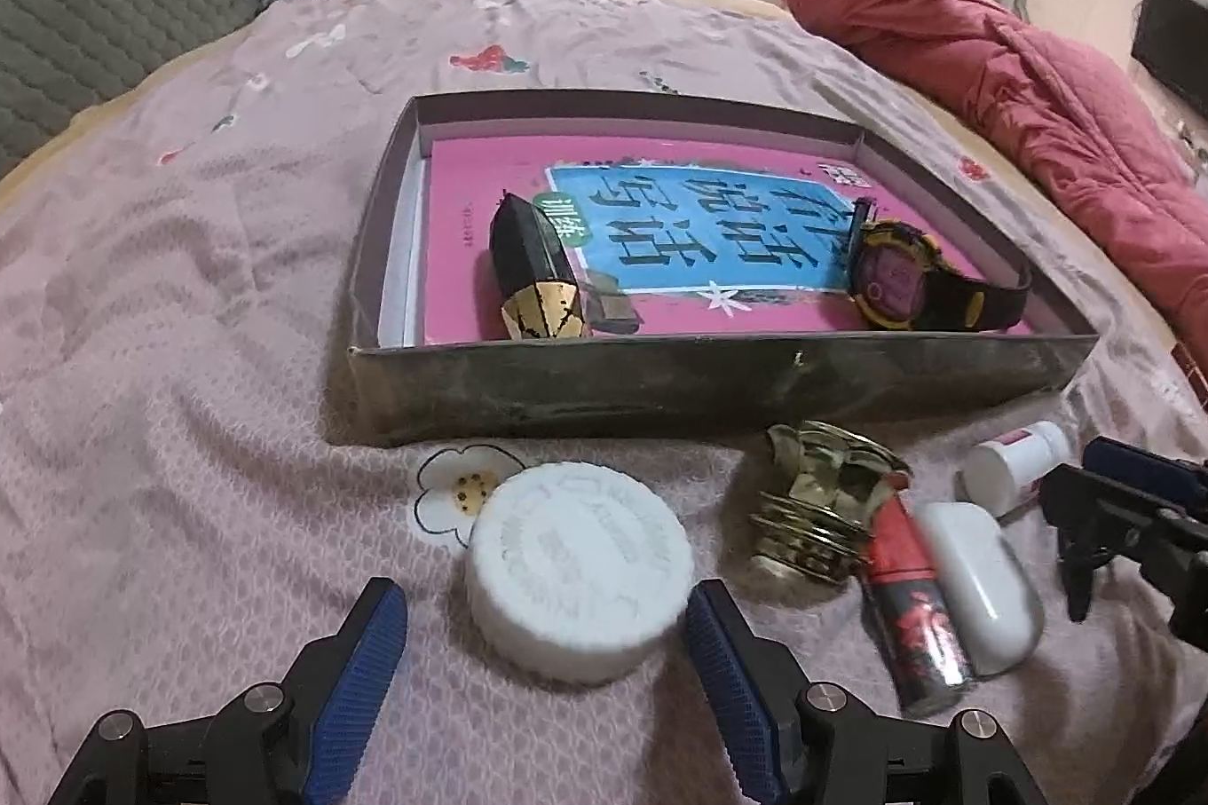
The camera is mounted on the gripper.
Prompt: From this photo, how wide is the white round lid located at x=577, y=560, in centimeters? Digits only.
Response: 4.7

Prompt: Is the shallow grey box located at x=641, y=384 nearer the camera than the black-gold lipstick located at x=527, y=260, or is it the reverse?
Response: shallow grey box

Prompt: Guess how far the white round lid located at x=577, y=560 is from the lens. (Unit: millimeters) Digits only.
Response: 113

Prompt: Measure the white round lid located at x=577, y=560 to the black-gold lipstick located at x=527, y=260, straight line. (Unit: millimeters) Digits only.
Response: 91

